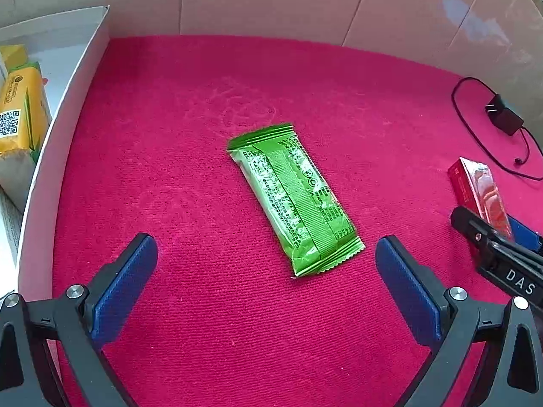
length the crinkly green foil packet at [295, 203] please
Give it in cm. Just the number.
9.5
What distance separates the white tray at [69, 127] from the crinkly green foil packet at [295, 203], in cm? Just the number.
14.8
